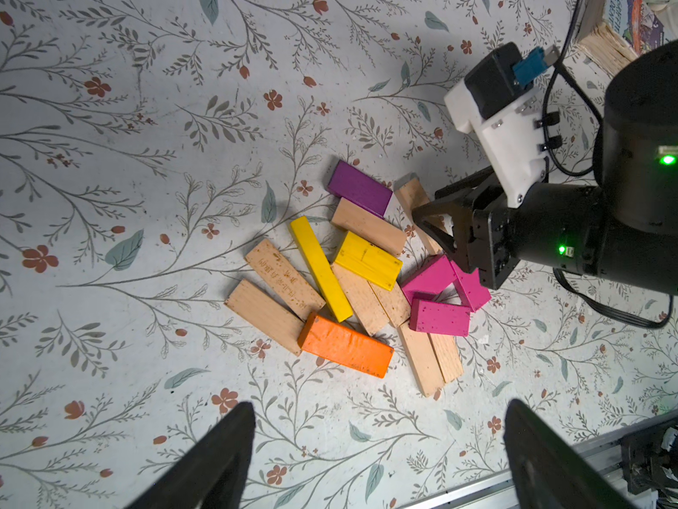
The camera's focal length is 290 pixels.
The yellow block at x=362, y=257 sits 16.7 cm from the gripper's fingertips.
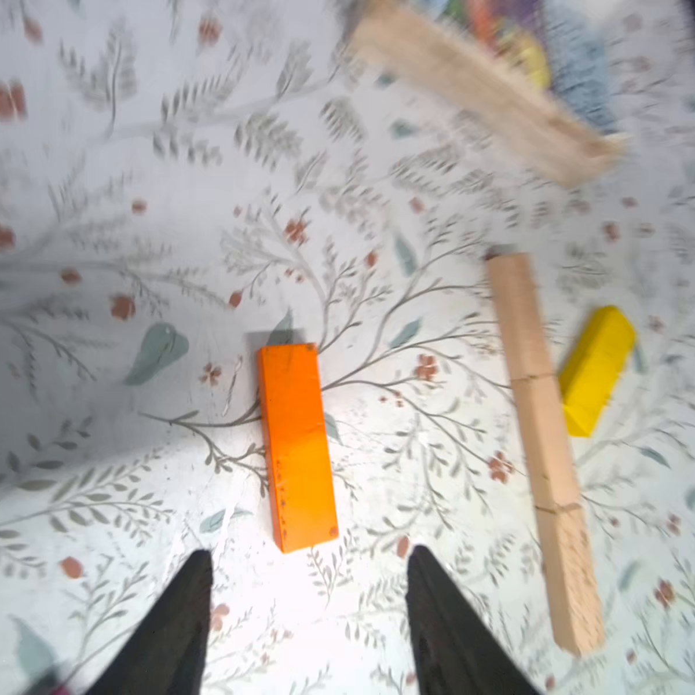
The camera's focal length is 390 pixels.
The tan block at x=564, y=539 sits 21.0 cm from the gripper's fingertips.
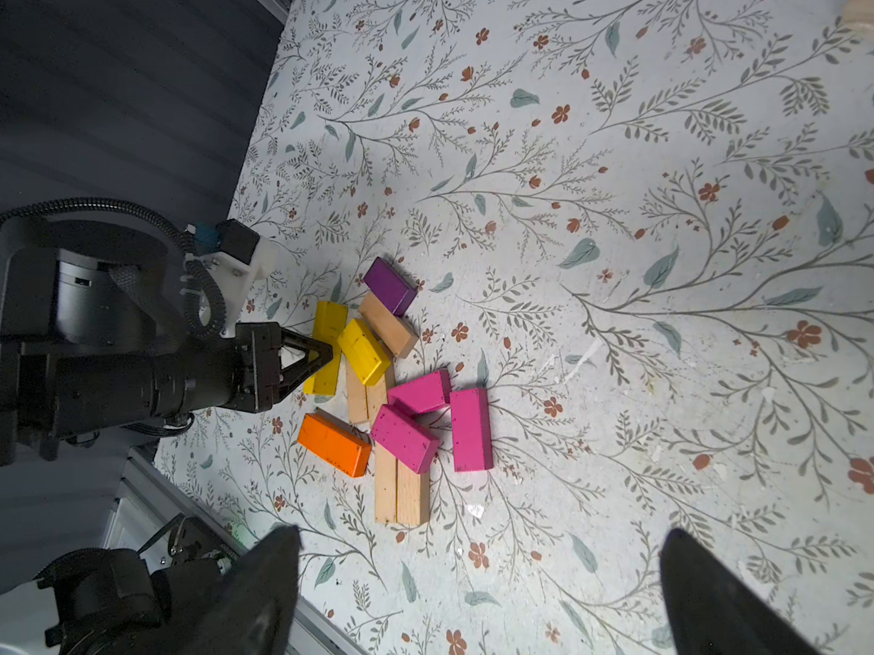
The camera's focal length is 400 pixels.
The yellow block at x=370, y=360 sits 29.6 cm from the gripper's fingertips.
